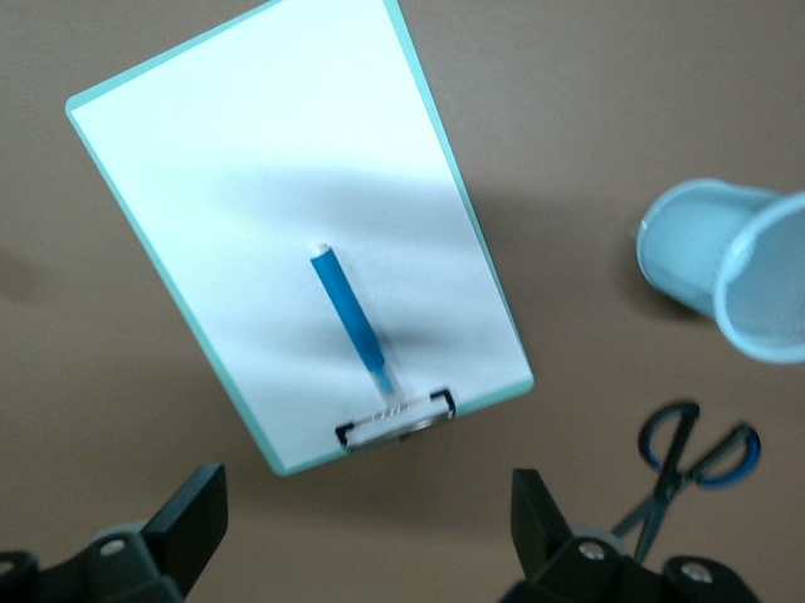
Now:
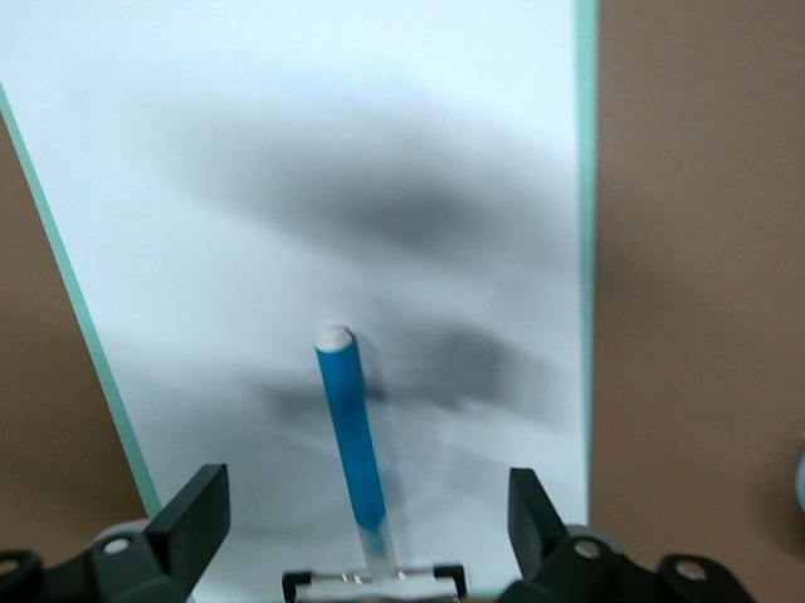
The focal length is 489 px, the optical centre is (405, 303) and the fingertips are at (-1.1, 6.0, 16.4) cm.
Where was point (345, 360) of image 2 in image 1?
[327, 259]
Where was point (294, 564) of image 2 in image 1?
[341, 419]
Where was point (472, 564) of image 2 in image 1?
[455, 385]
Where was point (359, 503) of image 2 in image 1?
[364, 353]
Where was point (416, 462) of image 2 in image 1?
[395, 320]
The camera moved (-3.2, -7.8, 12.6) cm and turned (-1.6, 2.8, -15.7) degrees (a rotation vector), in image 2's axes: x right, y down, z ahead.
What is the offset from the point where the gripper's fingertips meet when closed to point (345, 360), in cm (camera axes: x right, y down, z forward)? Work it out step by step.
In image 1: (327, 259)
Lens distortion: small
With the camera's turn undone = (327, 259) rotated by (1.6, -2.8, 15.7) degrees = (319, 222)
Parallax in y = 222 - 360 = -138 px
Pixels from centre = 222 - 303 = -81 px
Depth = (focal length · move down - pixels from centre · move ahead) / parallax = (489 · (-7.8) - (-81) · 12.6) / (-138) = (-3814.2 - (-1020.6)) / (-138) = -2793.6 / (-138) = 20.2 cm
Right of the camera = (x - centre x) · depth / focal length = (345 - 405) · 20.2 / 489 = -2.5 cm
Down from the camera = (y - centre y) · depth / focal length = (360 - 303) · 20.2 / 489 = 2.4 cm
From the fingertips = (right, down, depth) - fingertips = (-2.5, 2.4, 20.2) - (-1.1, 6.0, 16.4) = (-1.4, -3.6, 3.8) cm
Between the fingers? no
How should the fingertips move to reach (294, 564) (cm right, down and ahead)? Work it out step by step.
In image 1: (341, 419)
Lens distortion: small
With the camera's turn undone = (341, 419) rotated by (1.6, -2.8, 15.7) degrees = (290, 381)
Parallax in y = 381 - 564 = -183 px
Pixels from centre = 381 - 303 = 78 px
Depth = (focal length · move down - pixels from centre · move ahead) / parallax = (489 · (-7.8) - 78 · 12.6) / (-183) = (-3814.2 - 982.8) / (-183) = -4797 / (-183) = 26.2 cm
Right of the camera ≈ -6.0 cm
Down from the camera ≈ 14.2 cm
From the fingertips = (right, down, depth) - fingertips = (-6.0, 14.2, 26.2) - (-1.1, 6.0, 16.4) = (-4.9, 8.2, 9.8) cm
Between the fingers? no
